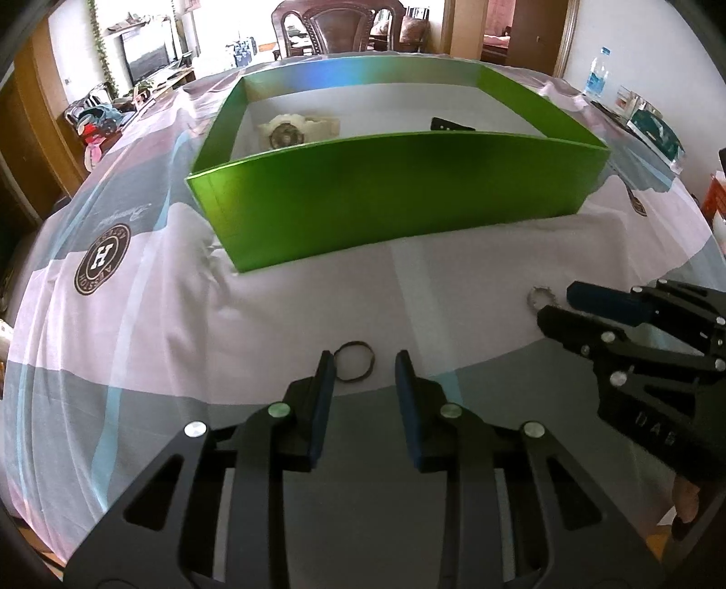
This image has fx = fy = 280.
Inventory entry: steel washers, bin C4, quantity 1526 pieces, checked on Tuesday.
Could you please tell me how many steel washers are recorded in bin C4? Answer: The entry records 1526 pieces.
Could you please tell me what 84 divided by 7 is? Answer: It is 12.
Camera distance of the cloth-covered table @ (136, 317), in centimetres? No need to be exact. Digits only. Answer: 14
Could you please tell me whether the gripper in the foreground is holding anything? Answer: No, its jaws are open and it is not gripping anything, though a thin dark ring lies on the cloth between them.
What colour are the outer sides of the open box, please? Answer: The outer sides of the box are green.
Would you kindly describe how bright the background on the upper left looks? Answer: The upper-left background is very bright and looks washed out in places.
